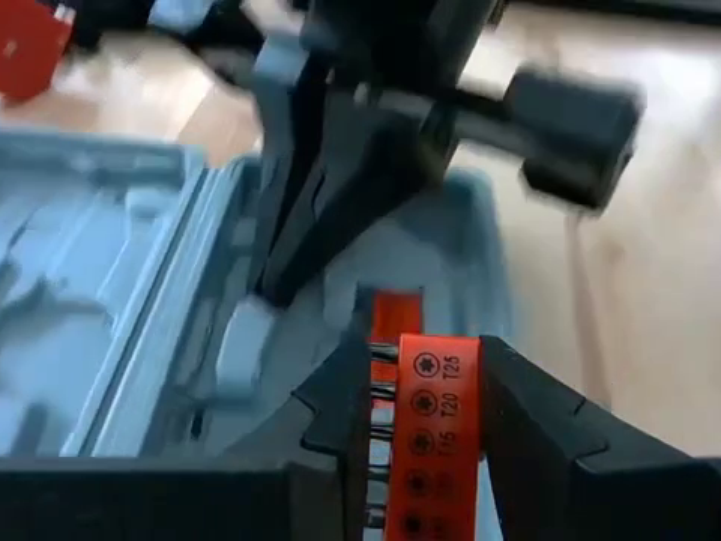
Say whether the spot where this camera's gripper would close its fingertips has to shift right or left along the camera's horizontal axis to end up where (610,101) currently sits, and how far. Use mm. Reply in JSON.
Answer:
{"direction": "right", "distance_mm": 52}

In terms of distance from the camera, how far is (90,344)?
0.611 ft

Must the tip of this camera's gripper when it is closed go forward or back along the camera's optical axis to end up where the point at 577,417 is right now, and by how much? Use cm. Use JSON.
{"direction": "back", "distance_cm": 4.2}

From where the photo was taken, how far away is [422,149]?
159mm

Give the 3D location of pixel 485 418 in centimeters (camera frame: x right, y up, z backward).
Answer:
(2.3, -2.7, -8.9)

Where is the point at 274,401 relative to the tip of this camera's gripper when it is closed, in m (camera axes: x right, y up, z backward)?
(-0.044, -0.026, -0.062)

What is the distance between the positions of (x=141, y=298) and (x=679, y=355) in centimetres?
22.1

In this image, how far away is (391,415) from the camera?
101mm

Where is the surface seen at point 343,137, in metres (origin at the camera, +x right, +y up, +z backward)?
(-0.006, 0.044, -0.160)

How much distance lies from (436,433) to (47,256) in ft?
0.62

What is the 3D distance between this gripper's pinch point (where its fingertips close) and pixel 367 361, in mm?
22

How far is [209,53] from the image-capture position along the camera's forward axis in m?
0.21

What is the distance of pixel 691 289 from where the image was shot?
228 mm

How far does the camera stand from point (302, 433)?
0.06 meters

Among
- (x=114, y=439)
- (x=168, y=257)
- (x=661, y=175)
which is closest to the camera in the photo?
(x=114, y=439)

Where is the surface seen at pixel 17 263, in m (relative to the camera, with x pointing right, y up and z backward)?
(-0.143, 0.003, -0.205)

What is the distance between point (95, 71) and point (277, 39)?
0.693ft

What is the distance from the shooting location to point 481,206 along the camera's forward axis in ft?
0.75

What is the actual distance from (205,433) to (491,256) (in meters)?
0.13

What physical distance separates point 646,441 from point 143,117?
30.2 cm

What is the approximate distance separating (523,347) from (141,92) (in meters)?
0.27

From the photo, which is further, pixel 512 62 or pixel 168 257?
pixel 512 62

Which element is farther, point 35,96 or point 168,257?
point 35,96

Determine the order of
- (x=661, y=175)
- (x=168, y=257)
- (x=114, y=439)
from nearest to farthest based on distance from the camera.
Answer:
(x=114, y=439) < (x=168, y=257) < (x=661, y=175)

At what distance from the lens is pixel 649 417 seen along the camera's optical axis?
0.18 metres

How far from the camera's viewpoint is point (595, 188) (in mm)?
148

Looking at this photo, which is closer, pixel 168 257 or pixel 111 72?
pixel 168 257
